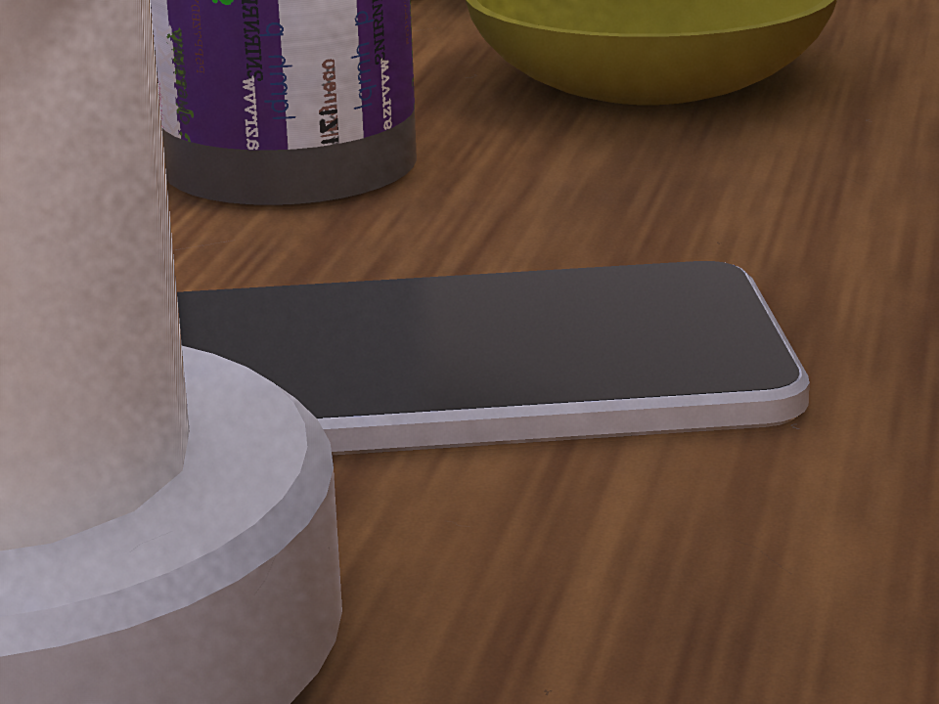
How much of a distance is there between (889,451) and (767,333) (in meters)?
0.04

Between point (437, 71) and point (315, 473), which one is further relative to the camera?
point (437, 71)

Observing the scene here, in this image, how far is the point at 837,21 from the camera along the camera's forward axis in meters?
0.71

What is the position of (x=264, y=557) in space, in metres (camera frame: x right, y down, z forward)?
(-0.031, 0.031, 0.320)

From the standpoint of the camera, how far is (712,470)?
41.1cm

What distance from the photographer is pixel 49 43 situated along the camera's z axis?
294 mm

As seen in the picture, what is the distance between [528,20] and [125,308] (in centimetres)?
37.5

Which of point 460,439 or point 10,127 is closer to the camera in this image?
point 10,127

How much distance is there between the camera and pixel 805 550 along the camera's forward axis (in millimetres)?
381

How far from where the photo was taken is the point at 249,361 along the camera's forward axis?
0.45m

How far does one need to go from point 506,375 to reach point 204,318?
0.245 feet

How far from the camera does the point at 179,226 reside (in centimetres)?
54.6

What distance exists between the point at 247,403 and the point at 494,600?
55 millimetres

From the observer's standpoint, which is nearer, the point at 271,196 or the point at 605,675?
the point at 605,675

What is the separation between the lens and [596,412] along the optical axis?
42.2 cm

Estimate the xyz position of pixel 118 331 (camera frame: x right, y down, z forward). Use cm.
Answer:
(-5.2, -0.3, 31.6)

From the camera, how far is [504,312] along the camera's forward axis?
46.6 cm
